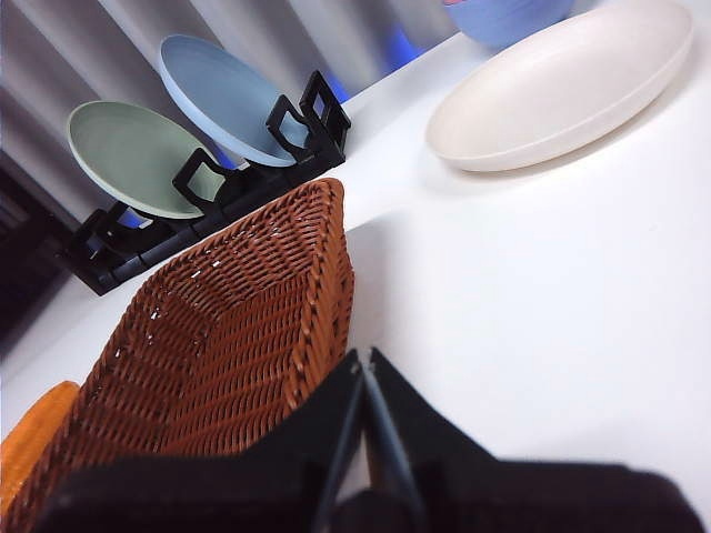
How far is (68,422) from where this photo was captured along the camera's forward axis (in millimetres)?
292

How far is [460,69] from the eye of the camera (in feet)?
1.930

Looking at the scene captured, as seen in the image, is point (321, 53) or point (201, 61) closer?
point (201, 61)

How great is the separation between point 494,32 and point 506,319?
1.179 feet

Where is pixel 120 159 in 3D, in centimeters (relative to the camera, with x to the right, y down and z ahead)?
(-29.6, -12.9, 61.1)

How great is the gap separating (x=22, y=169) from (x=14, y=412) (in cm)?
47.0

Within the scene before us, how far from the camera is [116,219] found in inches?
27.40

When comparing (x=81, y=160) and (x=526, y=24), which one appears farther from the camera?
(x=81, y=160)

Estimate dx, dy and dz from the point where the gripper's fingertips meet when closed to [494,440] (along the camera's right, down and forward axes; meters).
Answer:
(0.056, 0.050, 0.082)

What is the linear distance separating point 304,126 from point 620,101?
0.418 metres

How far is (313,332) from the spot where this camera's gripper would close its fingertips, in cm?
11.0

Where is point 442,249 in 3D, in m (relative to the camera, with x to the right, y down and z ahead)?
(0.053, -0.011, 0.341)

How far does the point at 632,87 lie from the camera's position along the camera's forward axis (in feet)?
1.148

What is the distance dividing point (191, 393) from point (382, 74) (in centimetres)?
56.8

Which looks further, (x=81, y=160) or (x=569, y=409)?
(x=81, y=160)

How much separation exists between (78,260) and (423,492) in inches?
28.06

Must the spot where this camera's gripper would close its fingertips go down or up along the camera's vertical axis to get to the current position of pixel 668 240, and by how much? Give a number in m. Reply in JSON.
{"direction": "up", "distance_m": 0.038}

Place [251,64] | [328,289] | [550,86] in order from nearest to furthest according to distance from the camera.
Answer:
1. [328,289]
2. [550,86]
3. [251,64]

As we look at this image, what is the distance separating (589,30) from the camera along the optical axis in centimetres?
42.5

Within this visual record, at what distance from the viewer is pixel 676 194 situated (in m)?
0.262

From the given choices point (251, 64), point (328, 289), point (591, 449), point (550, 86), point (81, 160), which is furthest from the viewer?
point (251, 64)

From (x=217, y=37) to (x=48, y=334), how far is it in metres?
0.478

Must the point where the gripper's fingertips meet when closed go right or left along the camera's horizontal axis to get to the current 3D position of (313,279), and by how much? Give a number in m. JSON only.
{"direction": "left", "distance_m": 0.026}

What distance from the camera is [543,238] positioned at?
293 mm

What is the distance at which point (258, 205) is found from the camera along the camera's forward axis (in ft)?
1.995

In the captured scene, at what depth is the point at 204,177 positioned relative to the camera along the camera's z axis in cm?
67.3

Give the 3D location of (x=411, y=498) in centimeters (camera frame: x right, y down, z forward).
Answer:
(0.7, 3.5, 7.5)
